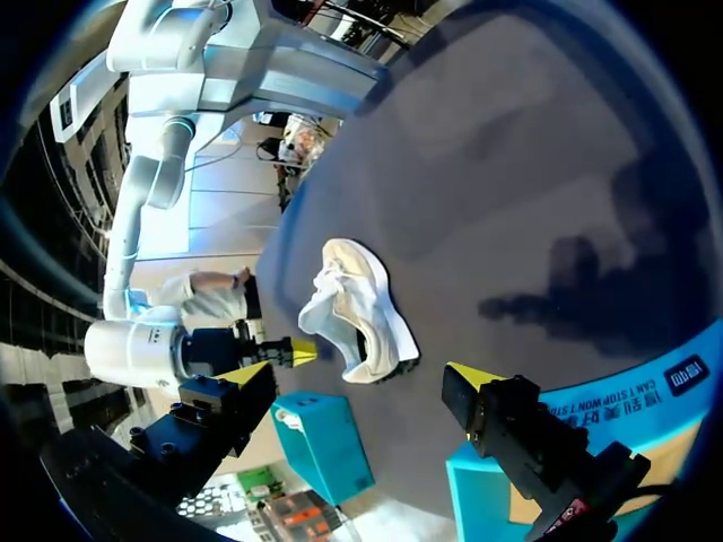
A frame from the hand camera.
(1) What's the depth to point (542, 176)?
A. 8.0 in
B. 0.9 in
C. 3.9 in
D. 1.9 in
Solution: A
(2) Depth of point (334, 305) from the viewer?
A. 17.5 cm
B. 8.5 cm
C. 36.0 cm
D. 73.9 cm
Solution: C
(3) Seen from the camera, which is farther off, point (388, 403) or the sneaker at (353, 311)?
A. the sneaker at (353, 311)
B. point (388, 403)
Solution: B
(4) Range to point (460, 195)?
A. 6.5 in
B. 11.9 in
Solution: B
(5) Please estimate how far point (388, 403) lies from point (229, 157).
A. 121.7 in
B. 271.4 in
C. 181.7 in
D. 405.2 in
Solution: A
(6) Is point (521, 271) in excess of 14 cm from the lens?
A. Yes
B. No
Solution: A
